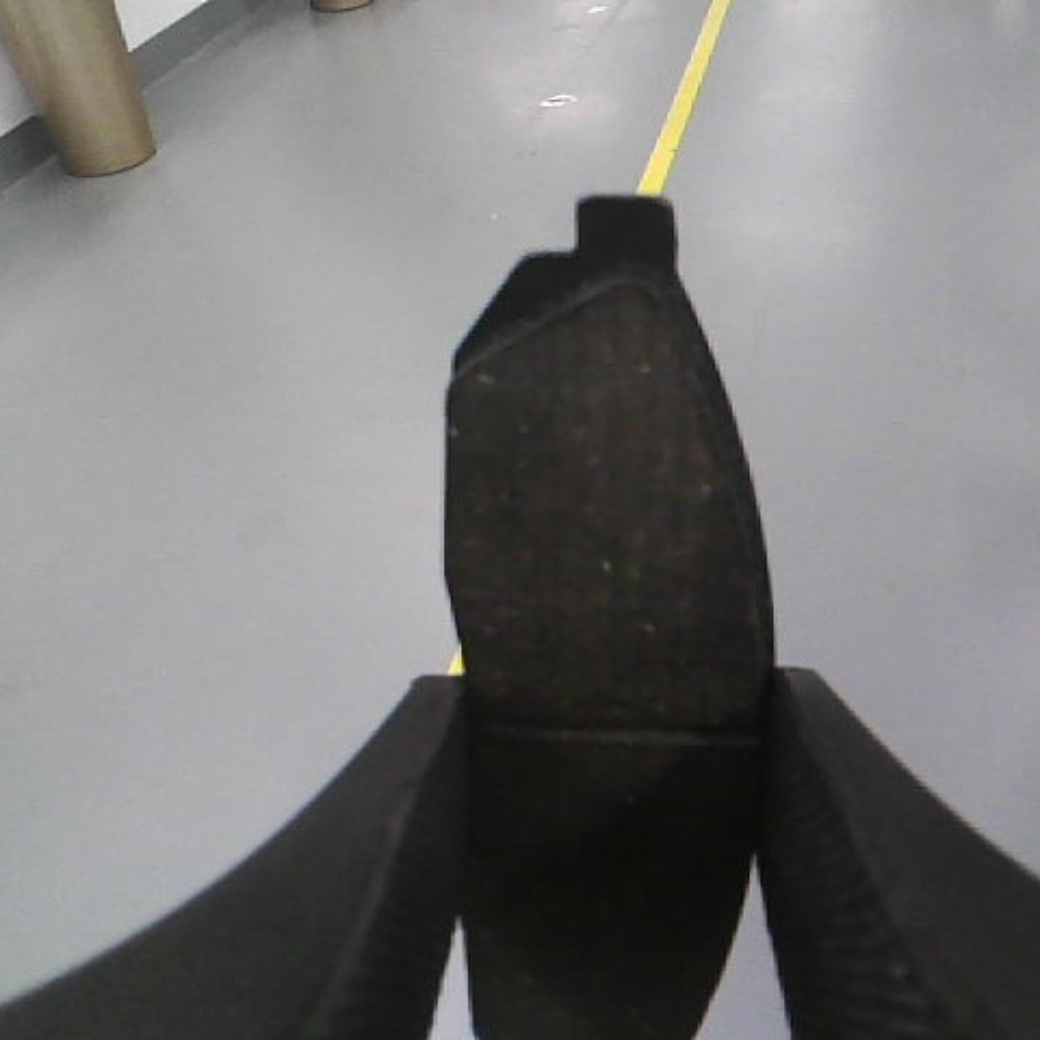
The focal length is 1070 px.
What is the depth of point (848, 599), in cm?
151.0
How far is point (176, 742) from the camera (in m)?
1.399
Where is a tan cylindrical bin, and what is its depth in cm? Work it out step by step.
Position in the image: (68, 85)
Edges: (29, 93), (130, 61)
Span in the image = √((130 − 29)² + (93 − 61)²) = 106 px
Real span ≈ 25.8 cm
Depth = focal length × real span / span in the image = 1070 × 25.8 / 106 = 260.4 cm
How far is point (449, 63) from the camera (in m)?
3.300
